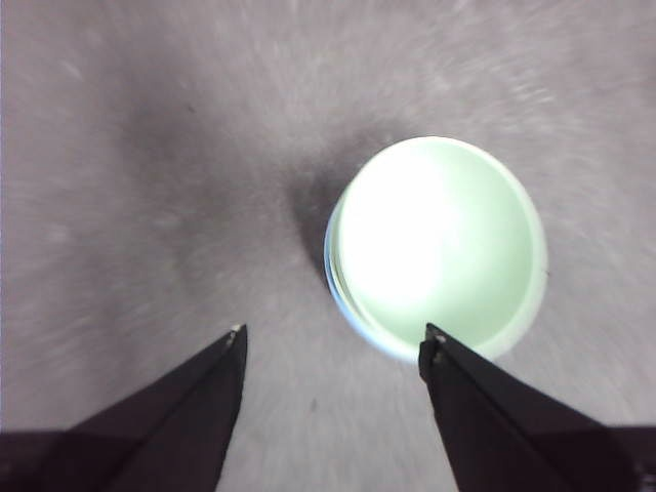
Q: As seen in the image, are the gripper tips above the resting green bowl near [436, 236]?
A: Nope.
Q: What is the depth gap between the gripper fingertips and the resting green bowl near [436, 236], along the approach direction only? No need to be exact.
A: About 0.23 m.
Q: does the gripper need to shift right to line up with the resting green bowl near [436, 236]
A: yep
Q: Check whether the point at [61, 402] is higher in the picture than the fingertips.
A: Nope.
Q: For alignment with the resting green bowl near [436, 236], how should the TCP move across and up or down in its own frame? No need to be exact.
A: Right 0.08 m; down 0.05 m.
